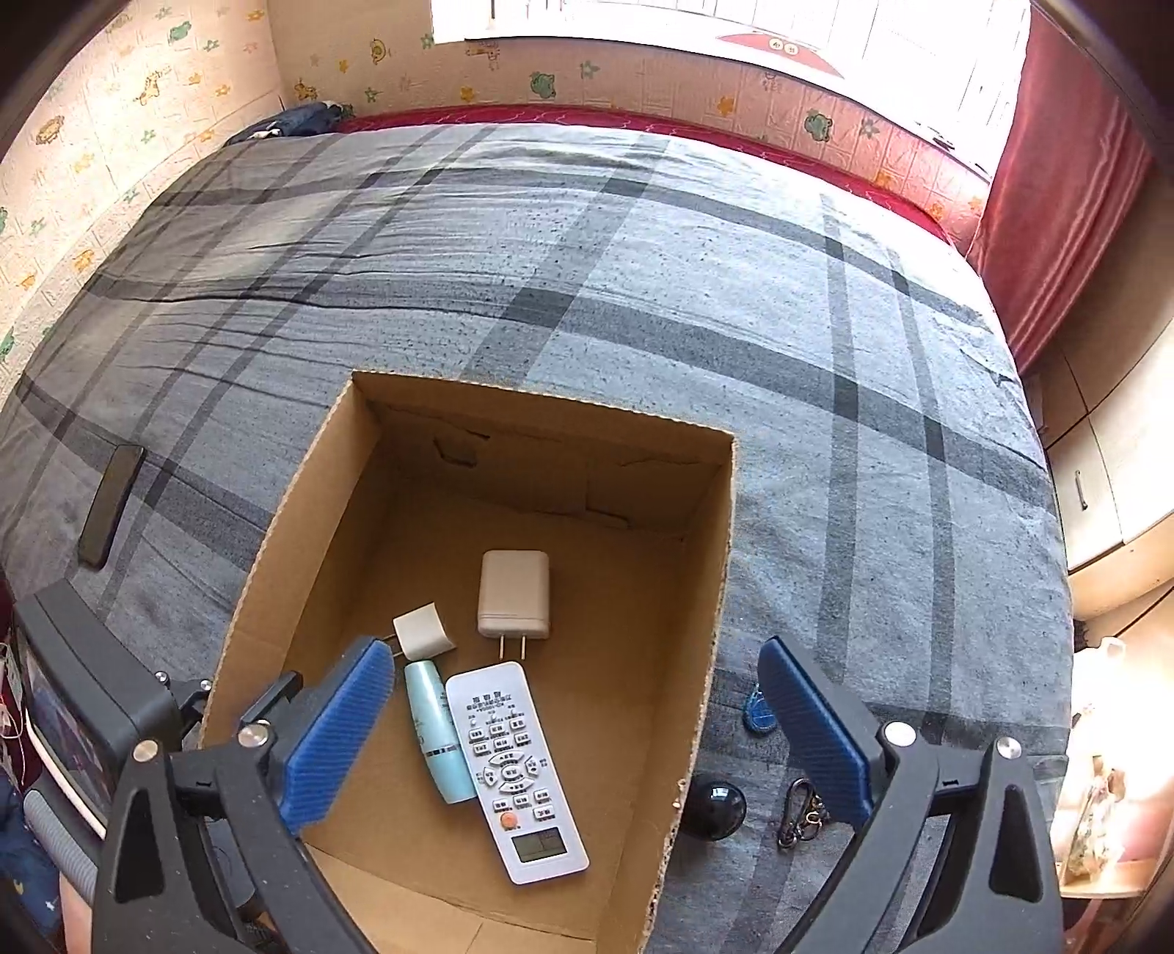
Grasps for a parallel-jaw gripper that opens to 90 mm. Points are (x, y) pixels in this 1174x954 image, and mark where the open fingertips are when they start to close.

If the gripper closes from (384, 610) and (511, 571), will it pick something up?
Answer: No

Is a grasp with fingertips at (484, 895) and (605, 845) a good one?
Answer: No

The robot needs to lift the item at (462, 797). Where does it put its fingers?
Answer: [[418, 760], [559, 727]]

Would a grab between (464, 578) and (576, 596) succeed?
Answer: Yes

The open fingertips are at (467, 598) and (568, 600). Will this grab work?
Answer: Yes

